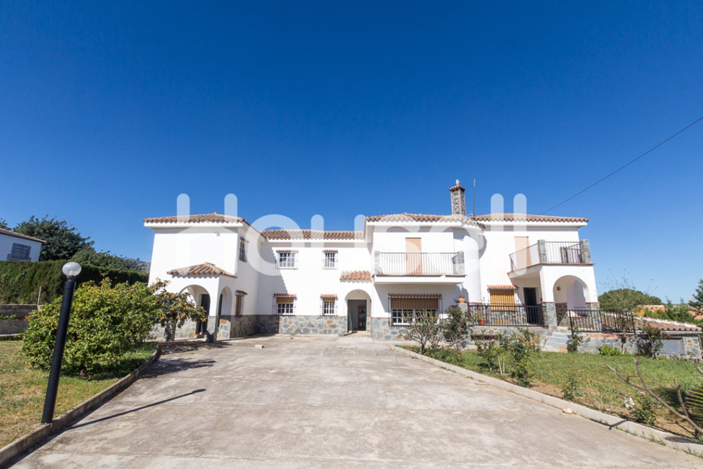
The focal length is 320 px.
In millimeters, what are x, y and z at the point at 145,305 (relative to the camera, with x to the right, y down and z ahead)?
(-5942, 2056, 9188)

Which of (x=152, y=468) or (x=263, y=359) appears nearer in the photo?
(x=152, y=468)

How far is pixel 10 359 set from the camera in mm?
8617

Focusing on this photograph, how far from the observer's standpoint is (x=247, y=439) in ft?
15.5

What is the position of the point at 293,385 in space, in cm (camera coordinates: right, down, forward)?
(-142, 370, 783)

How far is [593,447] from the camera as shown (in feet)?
15.2

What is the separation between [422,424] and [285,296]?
16.8 metres

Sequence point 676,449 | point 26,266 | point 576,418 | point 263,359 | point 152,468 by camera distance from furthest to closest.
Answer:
point 26,266 → point 263,359 → point 576,418 → point 676,449 → point 152,468

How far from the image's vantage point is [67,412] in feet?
17.5

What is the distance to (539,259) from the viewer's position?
16.6 m

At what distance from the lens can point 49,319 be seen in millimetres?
7023

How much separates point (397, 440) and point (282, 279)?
17.6 m

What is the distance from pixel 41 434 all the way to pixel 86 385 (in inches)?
102

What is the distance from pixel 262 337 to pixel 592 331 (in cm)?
1645

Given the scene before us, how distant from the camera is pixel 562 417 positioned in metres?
5.92

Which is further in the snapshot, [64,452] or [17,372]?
[17,372]

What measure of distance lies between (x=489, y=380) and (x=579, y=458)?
408cm

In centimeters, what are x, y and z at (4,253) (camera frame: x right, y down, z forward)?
(-2664, 143, 2447)

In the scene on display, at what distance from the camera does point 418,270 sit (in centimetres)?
1767

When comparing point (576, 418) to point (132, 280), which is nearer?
point (576, 418)

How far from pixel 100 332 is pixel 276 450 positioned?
5.64 metres

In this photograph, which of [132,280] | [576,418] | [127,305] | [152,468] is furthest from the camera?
[132,280]

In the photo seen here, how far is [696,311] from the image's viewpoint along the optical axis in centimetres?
2109
